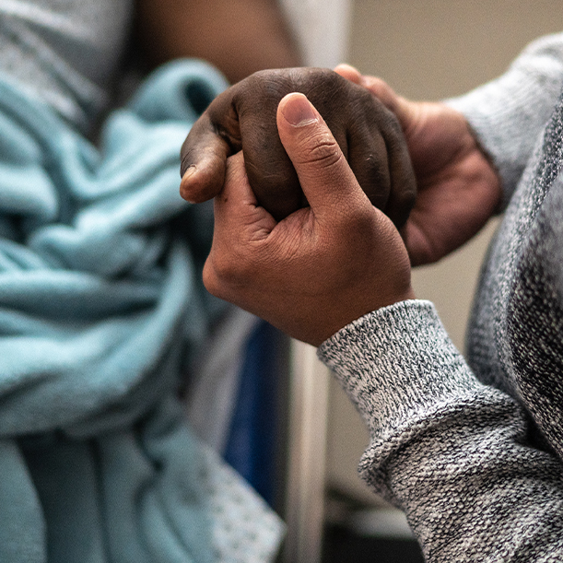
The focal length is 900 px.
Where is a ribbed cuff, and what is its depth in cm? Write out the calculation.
Pixel: (396, 363)
Edges: (321, 359), (466, 364)
Span in pixels = sqrt((466 - 321)^2 + (364 - 359)^2) = 145 px
Real span ≈ 7.8 cm
Depth = focal length * real span / span in pixels = 900 * 7.8 / 145 = 48.4 cm
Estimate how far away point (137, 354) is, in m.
0.647
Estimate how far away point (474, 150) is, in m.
0.632
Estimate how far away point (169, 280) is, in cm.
70.3
